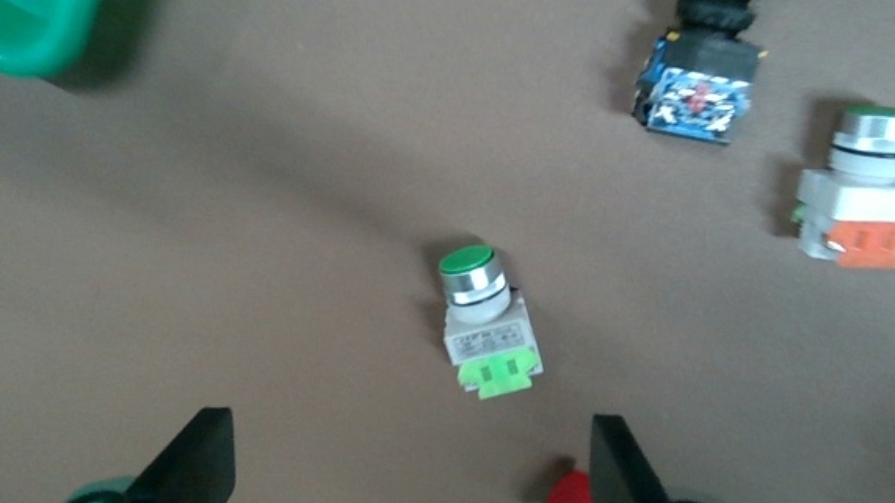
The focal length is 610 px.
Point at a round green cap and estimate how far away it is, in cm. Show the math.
Pixel: (466, 259)
Opposite edges: (439, 269), (492, 249)
Span in pixels = √((492 − 439)² + (269 − 249)²) = 57 px
True span ≈ 2.5 cm
Depth = focal length × true span ÷ span in pixels = 610 × 2.5 ÷ 57 = 26.8 cm
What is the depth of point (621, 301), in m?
0.285
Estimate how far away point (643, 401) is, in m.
0.302
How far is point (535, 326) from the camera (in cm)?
29.1
